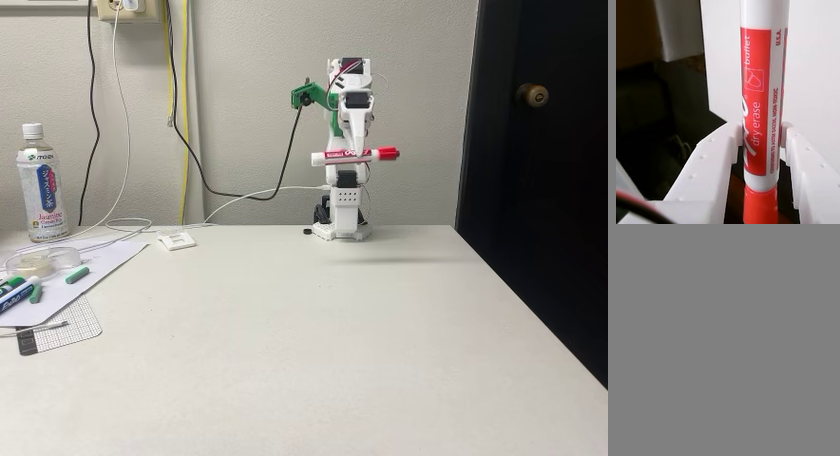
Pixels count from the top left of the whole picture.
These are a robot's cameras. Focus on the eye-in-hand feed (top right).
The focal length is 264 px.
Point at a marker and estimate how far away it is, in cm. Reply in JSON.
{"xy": [765, 105], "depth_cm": 13.2}
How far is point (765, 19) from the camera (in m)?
0.115
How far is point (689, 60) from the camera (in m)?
0.884
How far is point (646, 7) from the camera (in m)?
0.676
